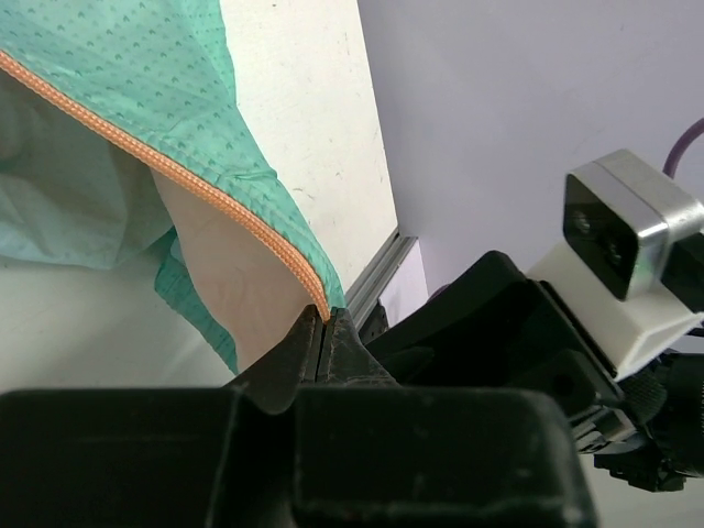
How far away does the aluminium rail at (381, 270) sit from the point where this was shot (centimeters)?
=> approximately 61 centimeters
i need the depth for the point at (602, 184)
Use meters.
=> approximately 0.15 meters
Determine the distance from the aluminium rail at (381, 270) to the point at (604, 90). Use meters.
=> approximately 0.36 meters
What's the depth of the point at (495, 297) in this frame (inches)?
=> approximately 7 inches
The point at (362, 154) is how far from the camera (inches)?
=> approximately 21 inches
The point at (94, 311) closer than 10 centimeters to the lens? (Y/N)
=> N
